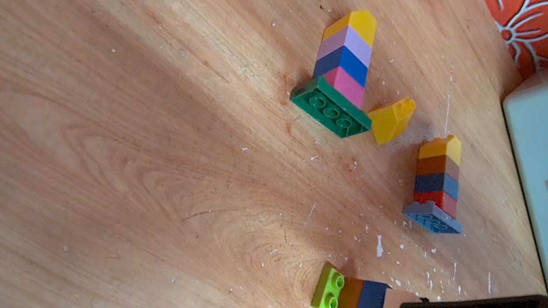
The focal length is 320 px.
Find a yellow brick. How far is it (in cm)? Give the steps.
Pixel: (361, 21)
Edges: (333, 23), (375, 29)
Size in the image = sqrt((375 - 333)^2 + (29 - 23)^2) = 42 px
Physical size: about 3.7 cm
Depth = focal length * physical size / size in the image = 320 * 3.7 / 42 = 28.2 cm
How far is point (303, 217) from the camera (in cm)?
24.8
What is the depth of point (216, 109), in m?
0.21
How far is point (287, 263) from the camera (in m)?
0.23
